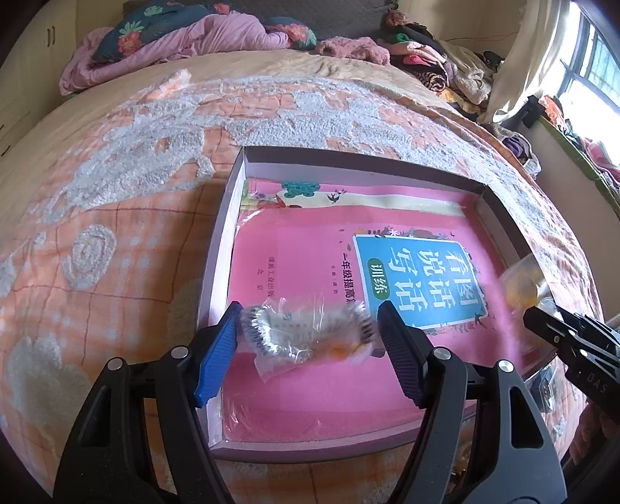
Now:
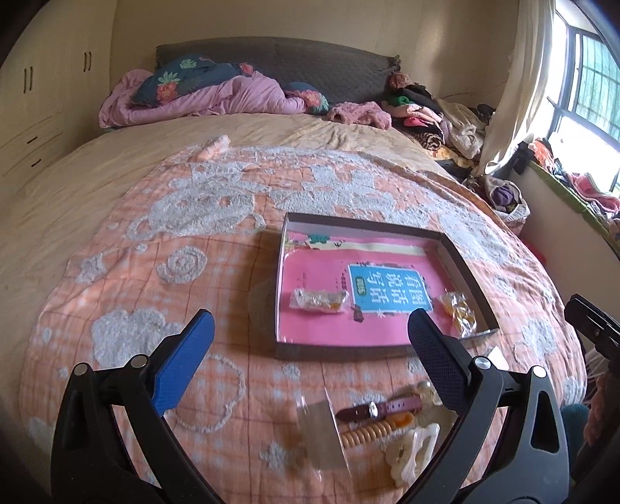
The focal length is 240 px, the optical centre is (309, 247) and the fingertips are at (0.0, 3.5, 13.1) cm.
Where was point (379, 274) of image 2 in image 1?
[407, 252]
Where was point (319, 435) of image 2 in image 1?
out of view
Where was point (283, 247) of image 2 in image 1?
[237, 207]
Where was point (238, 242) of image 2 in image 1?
[161, 208]
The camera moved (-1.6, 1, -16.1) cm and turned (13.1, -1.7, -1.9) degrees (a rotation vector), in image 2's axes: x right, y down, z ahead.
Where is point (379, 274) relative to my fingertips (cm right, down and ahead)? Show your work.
In image 1: (407, 252)
Lens distortion: small
Without the rotation = (407, 252) rotated by (-13.1, 1.7, 1.9) degrees = (418, 312)
Shift in x = 418 - 379 = 39 px
Pixels from centre = 418 - 309 = 109 px
Depth = (focal length * move right - pixels from centre * move ahead) / shift = (240 * (-1.6) - 109 * (-16.1)) / 39 = (-384 - (-1754.9)) / 39 = 1370.9 / 39 = 35.2 cm
Right of the camera: about 10.6 cm
Down from the camera: about 4.1 cm
From the fingertips = (right, down, depth) - fingertips = (10.6, 4.1, 35.2) - (0.0, 3.5, 13.1) = (10.6, 0.6, 22.1) cm
Between the fingers? no
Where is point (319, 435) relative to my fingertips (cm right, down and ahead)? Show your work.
In image 1: out of view, so can't triangulate
Depth by eye: about 15.9 cm
Right of the camera: about 0.9 cm
Down from the camera: about 16.2 cm
From the fingertips = (right, down, depth) - fingertips = (0.9, 16.2, 15.9) - (0.0, 3.5, 13.1) = (0.9, 12.7, 2.8) cm
Between the fingers? no
